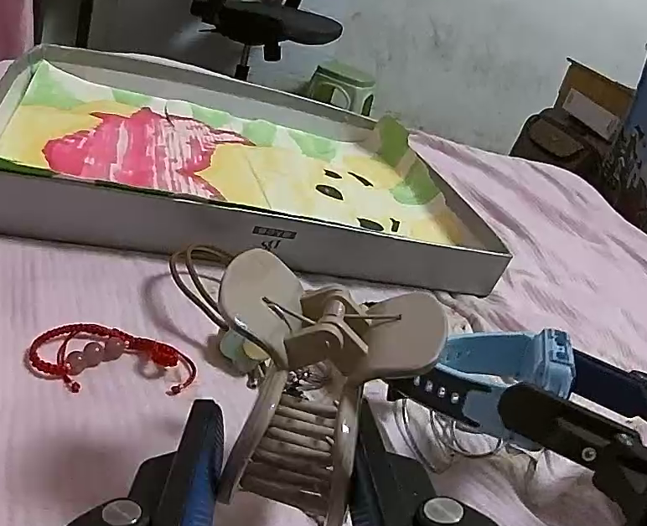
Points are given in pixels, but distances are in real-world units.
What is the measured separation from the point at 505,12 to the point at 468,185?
7.275 ft

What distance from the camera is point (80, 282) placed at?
20.8 cm

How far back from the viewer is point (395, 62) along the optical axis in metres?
2.301

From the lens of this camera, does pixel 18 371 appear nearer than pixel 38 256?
Yes

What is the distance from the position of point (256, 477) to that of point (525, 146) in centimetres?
176.5

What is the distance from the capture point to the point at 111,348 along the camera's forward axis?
0.180 m

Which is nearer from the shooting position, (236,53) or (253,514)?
(253,514)

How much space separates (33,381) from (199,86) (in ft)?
1.178

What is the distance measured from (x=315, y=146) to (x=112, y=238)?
27.7 cm

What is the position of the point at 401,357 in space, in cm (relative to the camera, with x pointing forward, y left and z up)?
(11.1, -1.7, -2.0)

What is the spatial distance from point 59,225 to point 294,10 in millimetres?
1840

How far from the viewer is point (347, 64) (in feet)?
7.361

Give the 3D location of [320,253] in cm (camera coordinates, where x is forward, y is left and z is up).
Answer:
(28.3, 0.2, 0.5)

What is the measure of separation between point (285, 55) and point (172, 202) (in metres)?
2.041

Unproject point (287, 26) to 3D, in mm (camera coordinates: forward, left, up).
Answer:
(1562, 104, 775)

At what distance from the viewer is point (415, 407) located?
23.1cm

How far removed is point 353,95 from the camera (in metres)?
2.053

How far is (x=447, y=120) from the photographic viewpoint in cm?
255.1

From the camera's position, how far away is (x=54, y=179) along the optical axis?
0.207 m

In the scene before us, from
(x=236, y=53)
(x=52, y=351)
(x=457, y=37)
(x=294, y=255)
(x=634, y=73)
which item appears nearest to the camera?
(x=52, y=351)

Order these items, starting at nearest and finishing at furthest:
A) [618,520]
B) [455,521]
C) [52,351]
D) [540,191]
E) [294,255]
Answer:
[455,521] < [52,351] < [618,520] < [294,255] < [540,191]

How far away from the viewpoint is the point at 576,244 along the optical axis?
1.730ft
